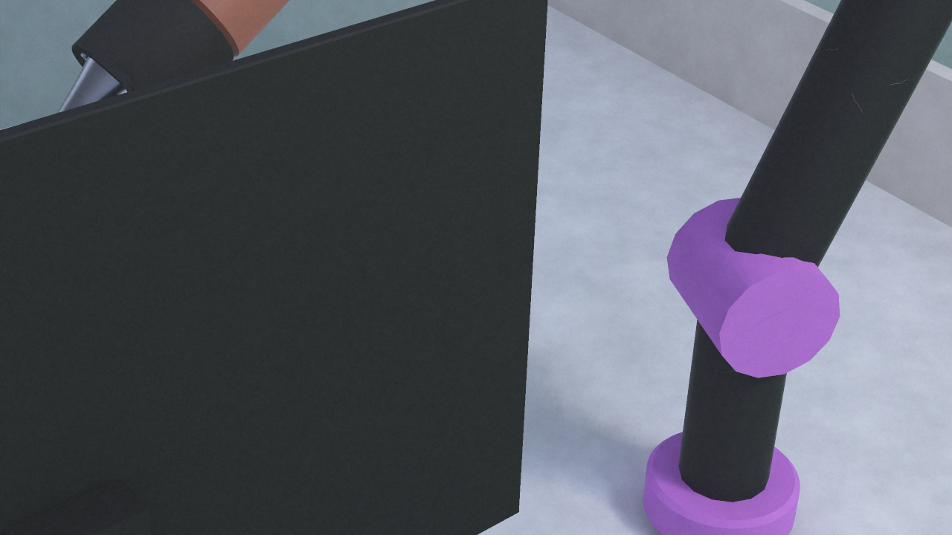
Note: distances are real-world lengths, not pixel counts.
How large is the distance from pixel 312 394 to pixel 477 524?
0.590 feet

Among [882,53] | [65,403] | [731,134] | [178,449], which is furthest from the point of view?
[731,134]

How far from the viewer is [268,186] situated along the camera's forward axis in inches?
26.78

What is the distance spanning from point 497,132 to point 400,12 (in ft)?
0.31

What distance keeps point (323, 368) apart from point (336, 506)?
3.57 inches

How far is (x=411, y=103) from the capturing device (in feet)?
2.34

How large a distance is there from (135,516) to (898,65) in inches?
19.82

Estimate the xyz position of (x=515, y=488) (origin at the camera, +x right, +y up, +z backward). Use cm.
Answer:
(2.2, -12.7, -90.3)

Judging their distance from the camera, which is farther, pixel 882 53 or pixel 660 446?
pixel 660 446

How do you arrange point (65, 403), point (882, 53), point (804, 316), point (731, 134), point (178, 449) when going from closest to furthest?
point (65, 403) → point (178, 449) → point (882, 53) → point (804, 316) → point (731, 134)

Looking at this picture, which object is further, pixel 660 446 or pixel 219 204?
pixel 660 446

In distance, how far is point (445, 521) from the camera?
0.87 meters

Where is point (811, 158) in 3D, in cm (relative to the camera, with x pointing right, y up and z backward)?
(20.0, 6.5, -93.4)

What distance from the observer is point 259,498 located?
76.7cm

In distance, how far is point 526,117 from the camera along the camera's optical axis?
76.7cm

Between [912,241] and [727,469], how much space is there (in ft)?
1.52

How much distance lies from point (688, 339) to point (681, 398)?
0.08m

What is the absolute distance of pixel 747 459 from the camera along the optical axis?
1.05 m

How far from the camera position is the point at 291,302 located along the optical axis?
72.1cm

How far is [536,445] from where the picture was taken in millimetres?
1163

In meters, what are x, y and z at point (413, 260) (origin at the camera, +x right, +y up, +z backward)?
(-0.030, 0.003, -0.761)

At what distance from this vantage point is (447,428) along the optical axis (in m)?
0.84
